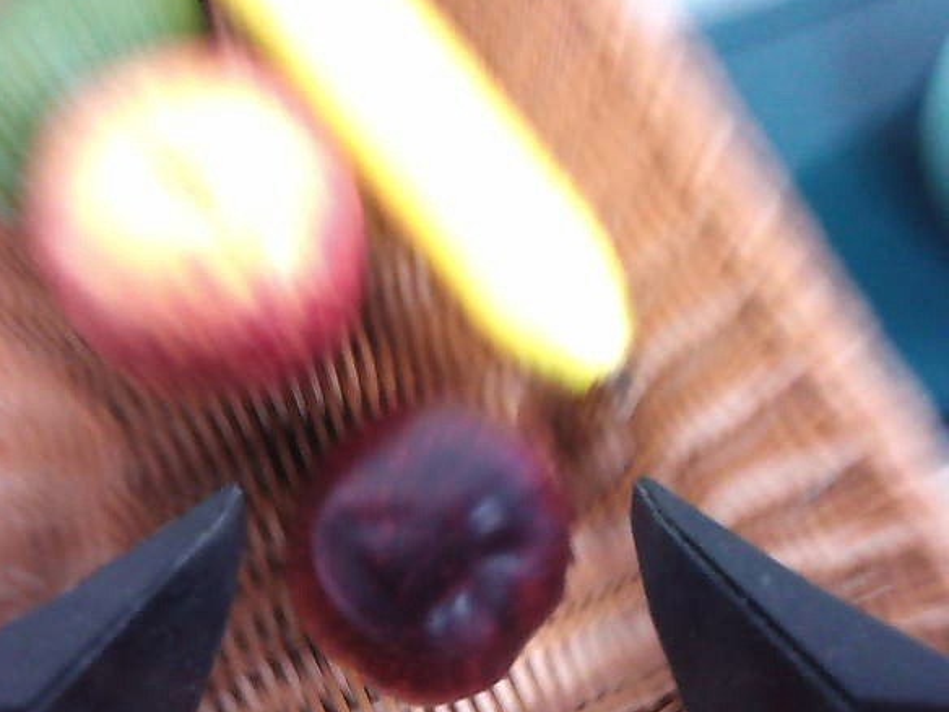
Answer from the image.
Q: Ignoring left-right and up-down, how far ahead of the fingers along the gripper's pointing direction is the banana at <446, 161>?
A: About 8.5 cm along the axis.
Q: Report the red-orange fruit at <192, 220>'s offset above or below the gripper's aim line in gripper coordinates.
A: Move 3.9 cm up.
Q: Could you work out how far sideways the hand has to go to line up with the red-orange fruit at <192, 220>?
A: Something like 5.1 cm to the left.
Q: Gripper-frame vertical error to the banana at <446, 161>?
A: It's 4.5 cm up in the gripper's frame.
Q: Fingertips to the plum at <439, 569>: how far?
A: The plum at <439, 569> is 2.0 cm away.
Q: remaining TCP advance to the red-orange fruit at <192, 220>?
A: Looks like 4.3 cm.
